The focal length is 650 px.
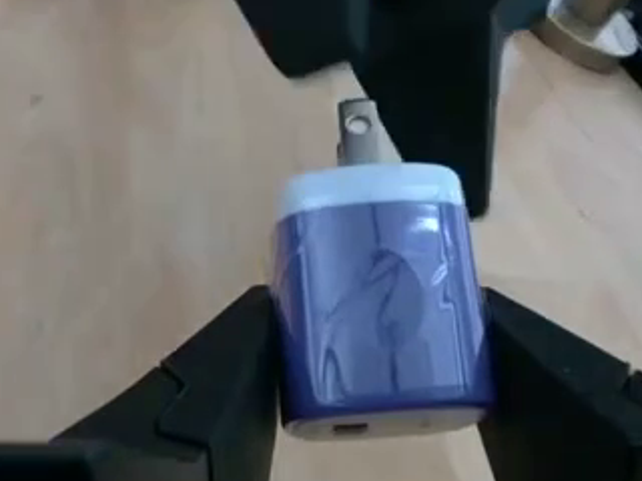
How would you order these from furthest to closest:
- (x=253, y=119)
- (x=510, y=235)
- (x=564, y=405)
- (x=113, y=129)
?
(x=510, y=235) > (x=253, y=119) > (x=113, y=129) > (x=564, y=405)

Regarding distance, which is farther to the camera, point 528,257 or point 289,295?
point 528,257

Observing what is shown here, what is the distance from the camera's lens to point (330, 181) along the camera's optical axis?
0.300ft

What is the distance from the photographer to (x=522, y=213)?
0.31m

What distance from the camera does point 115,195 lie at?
207 millimetres

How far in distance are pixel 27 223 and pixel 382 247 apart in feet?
0.45

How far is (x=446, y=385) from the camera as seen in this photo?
8.2 centimetres

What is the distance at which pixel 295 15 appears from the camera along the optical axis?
0.276ft

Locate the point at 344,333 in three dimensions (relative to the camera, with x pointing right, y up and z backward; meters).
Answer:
(0.003, -0.012, -0.084)

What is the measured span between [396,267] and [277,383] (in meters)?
0.02

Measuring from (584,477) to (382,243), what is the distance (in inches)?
1.41

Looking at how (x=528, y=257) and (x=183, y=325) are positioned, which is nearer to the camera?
(x=183, y=325)

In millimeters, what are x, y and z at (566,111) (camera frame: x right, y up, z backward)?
(156, 83, -411)

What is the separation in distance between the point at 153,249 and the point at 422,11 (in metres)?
0.11

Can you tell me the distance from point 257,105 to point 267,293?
184 millimetres

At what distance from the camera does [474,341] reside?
0.09 metres

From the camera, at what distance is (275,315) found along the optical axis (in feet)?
0.30

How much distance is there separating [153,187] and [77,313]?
5.7 centimetres

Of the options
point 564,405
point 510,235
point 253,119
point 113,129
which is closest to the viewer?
point 564,405

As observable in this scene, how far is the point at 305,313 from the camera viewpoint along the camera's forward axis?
0.09m

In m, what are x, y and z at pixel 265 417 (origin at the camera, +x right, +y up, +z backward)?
(-0.007, -0.023, -0.087)

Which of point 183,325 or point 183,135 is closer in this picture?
point 183,325

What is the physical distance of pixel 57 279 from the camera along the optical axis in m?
0.18
